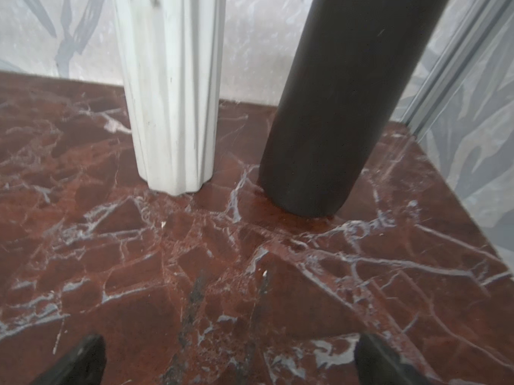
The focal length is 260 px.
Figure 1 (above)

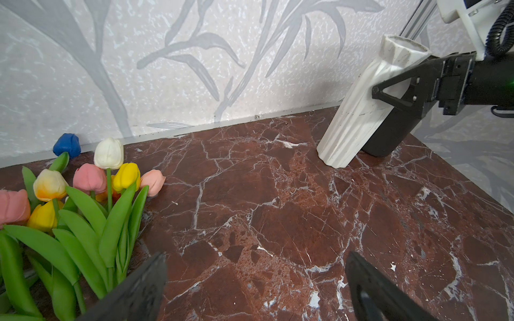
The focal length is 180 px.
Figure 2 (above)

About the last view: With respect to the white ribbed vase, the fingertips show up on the left side of the frame.
